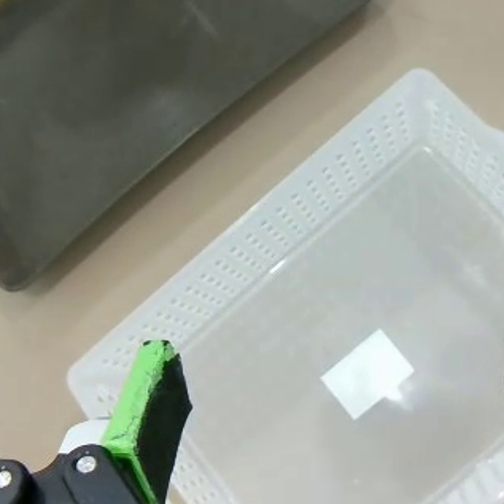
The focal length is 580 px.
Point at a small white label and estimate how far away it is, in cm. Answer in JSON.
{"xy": [369, 377], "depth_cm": 36.3}
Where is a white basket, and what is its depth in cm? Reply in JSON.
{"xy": [447, 250], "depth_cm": 37.7}
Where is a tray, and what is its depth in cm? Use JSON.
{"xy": [86, 78], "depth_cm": 46.3}
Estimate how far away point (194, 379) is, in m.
0.381
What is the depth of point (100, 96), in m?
0.454
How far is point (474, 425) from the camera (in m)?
0.344
